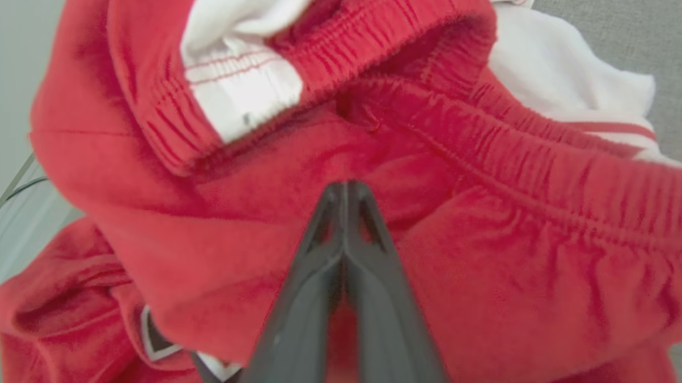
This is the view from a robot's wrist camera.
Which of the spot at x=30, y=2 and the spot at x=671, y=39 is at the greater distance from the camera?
spot at x=30, y=2
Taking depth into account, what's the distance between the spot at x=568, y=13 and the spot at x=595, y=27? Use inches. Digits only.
0.6
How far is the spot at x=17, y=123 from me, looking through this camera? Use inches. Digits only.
23.4
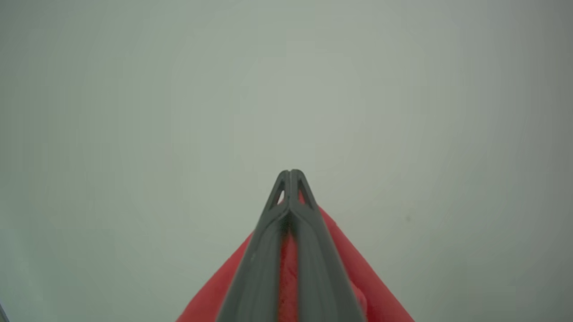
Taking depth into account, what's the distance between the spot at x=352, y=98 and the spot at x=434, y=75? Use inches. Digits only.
7.1
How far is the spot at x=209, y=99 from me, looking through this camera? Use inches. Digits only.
16.6
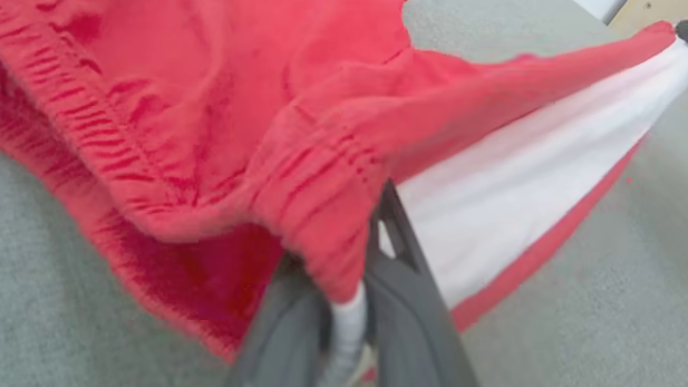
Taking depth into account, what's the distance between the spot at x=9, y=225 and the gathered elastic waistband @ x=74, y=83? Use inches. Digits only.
1.9
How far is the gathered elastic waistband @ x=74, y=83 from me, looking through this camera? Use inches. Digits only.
6.5
